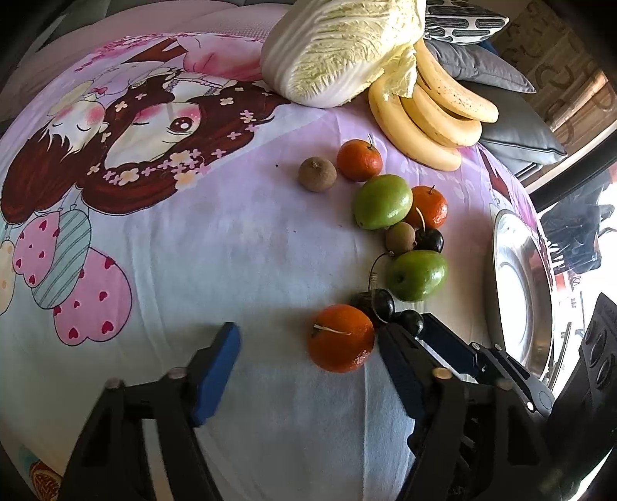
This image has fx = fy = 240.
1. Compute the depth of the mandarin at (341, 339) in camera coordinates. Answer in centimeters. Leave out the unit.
11.1
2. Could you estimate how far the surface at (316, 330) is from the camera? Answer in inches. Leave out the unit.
4.6
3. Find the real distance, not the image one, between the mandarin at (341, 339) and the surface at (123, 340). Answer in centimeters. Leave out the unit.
12.2
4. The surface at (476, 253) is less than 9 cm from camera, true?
no
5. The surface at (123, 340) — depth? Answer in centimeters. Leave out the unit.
9.9
